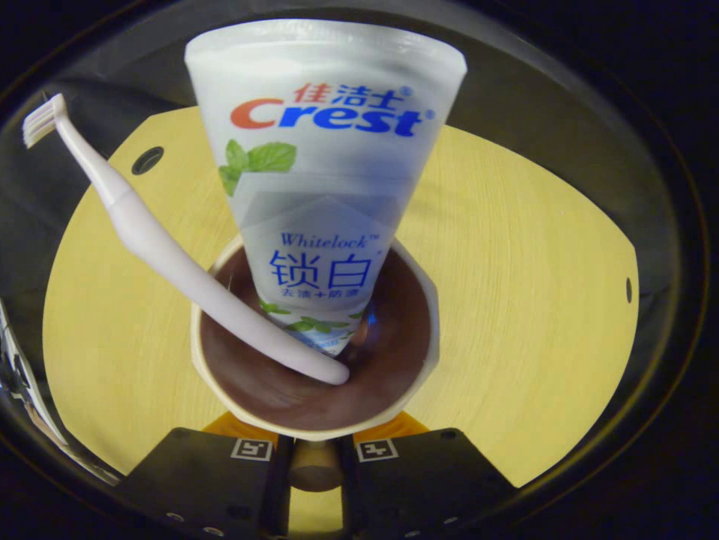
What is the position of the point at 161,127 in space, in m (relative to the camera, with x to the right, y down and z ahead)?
(-0.310, -0.282, 0.225)

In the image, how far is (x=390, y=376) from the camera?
3.07 inches

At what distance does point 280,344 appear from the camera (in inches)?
2.84

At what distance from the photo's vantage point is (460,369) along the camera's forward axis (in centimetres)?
17.5

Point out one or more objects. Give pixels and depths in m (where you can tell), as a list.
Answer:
- toothpaste (321, 172): 0.041 m
- cup (286, 393)
- pale toothbrush (171, 262): 0.048 m
- yellow wood desktop (523, 285)

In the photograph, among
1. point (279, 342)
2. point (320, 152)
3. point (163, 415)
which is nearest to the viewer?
point (320, 152)

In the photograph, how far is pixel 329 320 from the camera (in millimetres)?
84

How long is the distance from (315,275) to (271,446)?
2.73 inches

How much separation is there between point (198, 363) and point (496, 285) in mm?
230

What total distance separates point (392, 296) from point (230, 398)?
69 mm

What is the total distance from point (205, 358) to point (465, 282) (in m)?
0.198

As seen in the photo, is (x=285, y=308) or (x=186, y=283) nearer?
(x=186, y=283)

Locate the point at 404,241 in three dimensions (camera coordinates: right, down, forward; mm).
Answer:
(39, -27, 200)

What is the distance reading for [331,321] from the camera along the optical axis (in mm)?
84

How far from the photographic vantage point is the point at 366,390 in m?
0.081

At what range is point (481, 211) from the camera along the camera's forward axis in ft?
0.724

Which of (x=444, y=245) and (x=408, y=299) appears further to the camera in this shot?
(x=444, y=245)

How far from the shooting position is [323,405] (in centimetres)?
7.9
